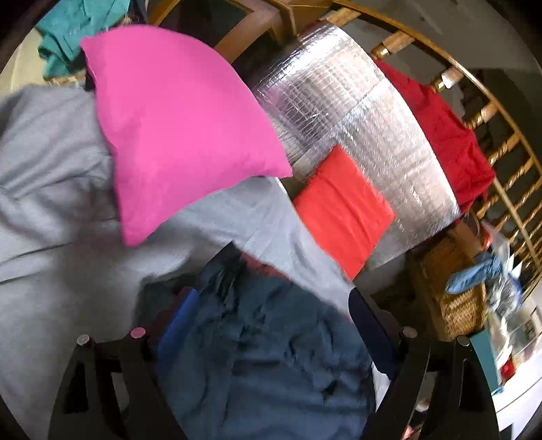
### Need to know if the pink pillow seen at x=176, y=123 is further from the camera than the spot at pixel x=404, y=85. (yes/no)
No.

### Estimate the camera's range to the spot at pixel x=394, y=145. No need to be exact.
0.68 metres.

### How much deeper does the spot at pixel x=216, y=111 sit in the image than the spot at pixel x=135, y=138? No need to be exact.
0.08 metres.

